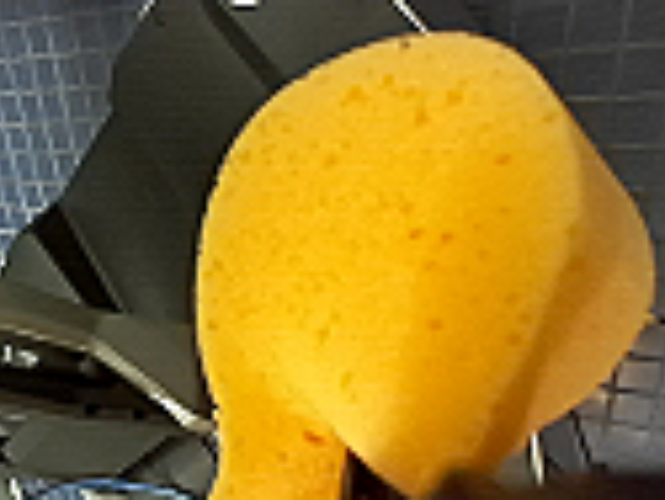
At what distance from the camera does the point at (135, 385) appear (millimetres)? About 296 mm.
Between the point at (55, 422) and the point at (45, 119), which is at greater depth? The point at (45, 119).
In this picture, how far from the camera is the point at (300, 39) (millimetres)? About 323 mm.
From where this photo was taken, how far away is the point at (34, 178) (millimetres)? About 842 mm.
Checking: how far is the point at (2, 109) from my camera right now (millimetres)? About 812 mm.
